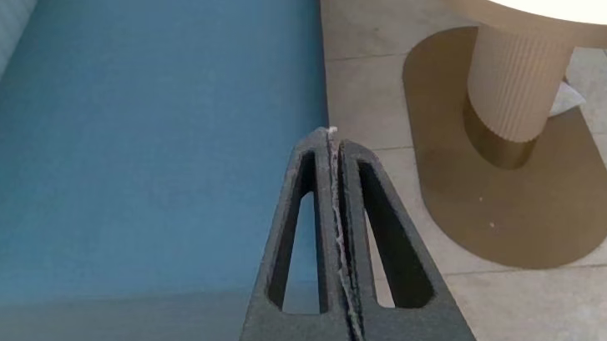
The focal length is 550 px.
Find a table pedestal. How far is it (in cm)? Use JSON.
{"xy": [518, 191], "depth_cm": 115.7}
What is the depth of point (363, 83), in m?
1.41
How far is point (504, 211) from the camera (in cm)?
112.8
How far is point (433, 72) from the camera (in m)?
1.40
